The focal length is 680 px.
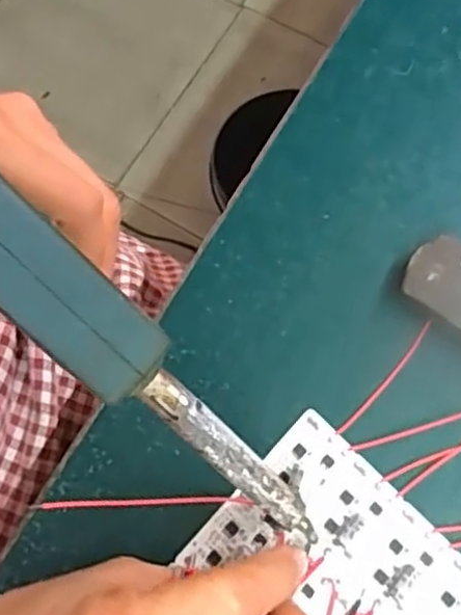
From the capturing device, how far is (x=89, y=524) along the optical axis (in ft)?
0.988

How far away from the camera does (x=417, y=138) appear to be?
31.3cm

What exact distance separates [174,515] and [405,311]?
128mm

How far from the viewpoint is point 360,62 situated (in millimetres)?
323

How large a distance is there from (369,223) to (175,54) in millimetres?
938

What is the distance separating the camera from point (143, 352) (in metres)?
0.215

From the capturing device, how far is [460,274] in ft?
0.933

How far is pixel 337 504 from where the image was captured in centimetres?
29.0

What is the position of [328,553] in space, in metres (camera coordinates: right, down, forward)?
(0.040, 0.093, 0.287)

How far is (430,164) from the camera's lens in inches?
12.23

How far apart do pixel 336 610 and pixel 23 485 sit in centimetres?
17.8

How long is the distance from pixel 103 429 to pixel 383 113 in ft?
0.634

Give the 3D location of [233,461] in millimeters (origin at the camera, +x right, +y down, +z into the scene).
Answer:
(2, 49, 243)

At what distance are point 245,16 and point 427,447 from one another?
1.034 meters

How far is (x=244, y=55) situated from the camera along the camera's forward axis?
3.668ft

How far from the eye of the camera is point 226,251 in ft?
1.032

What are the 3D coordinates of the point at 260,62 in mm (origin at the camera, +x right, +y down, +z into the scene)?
(52, -420, 1114)

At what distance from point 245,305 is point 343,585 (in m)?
0.116
